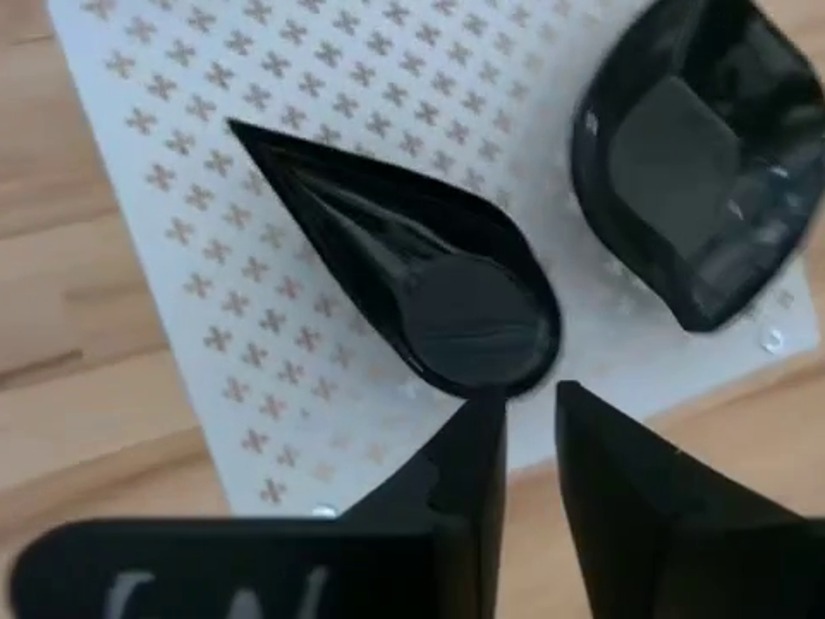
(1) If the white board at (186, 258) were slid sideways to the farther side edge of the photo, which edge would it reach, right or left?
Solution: right
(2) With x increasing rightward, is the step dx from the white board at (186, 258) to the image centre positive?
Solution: yes
